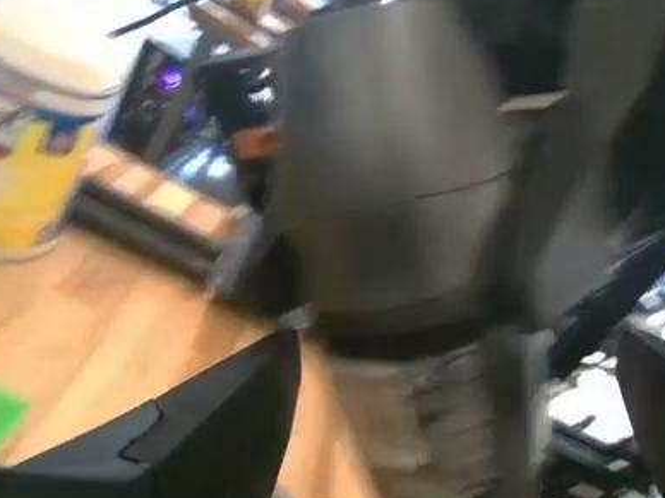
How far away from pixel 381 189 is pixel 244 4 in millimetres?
2037

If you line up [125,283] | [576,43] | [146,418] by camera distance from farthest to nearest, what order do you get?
1. [125,283]
2. [576,43]
3. [146,418]

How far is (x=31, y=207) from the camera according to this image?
526mm

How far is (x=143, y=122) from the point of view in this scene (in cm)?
240.4

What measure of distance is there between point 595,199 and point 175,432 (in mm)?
79

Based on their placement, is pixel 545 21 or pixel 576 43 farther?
pixel 545 21

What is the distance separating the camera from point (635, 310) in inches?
24.07

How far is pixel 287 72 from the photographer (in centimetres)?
10.1

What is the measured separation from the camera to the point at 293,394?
0.105 m

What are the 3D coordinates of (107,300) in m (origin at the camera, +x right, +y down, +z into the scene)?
(-0.213, 0.050, 0.571)

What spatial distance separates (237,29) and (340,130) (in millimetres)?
1801

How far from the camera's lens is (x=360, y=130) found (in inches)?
3.56

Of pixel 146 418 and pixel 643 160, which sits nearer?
pixel 146 418

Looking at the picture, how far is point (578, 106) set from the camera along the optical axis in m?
0.107

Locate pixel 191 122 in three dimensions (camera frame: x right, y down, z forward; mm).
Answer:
(-539, -495, 2282)

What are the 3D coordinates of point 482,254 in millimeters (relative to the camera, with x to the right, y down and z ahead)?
(24, 1, 88)

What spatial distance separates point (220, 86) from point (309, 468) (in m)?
0.420

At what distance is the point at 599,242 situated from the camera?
3.94 inches

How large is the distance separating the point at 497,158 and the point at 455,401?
0.042m

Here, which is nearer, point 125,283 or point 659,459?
point 659,459

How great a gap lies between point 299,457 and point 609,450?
0.507 m

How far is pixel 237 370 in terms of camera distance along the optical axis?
8.6cm

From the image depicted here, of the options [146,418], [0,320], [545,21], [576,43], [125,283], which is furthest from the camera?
[125,283]
